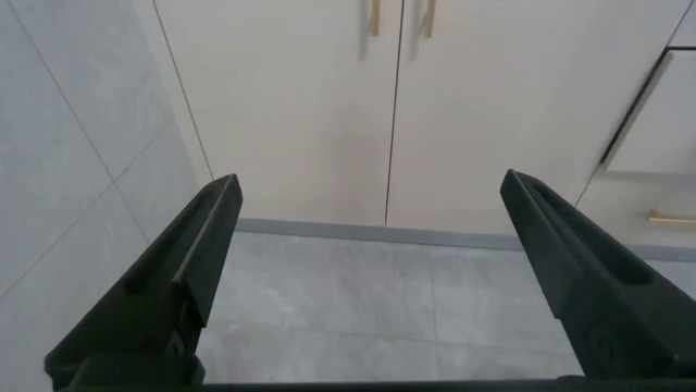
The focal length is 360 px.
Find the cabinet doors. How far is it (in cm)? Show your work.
Pixel: (295, 98)
Opposite edges: (193, 113), (392, 113)
Size in pixels = 392 - 193 = 199 px
Physical size ~ 38.7 cm
Distance from the camera = focal length * physical size / size in pixels = 360 * 38.7 / 199 = 70.0 cm
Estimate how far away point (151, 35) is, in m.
0.603
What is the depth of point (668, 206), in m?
0.765
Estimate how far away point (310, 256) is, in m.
0.959
